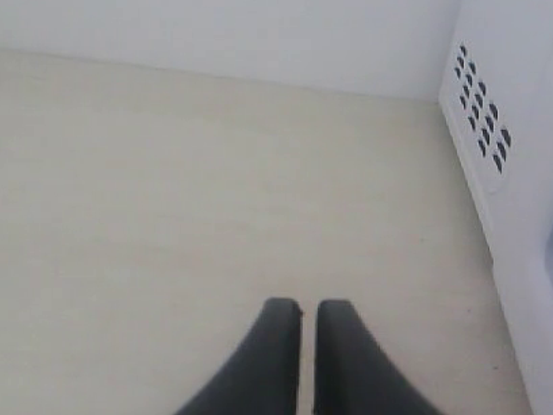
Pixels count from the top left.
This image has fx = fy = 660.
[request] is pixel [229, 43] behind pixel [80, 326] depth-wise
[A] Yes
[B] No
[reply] A
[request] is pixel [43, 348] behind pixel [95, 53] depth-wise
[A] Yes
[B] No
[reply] B
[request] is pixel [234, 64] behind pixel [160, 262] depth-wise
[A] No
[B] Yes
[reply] B
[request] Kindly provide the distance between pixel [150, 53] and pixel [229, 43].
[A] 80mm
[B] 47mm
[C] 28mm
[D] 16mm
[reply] A
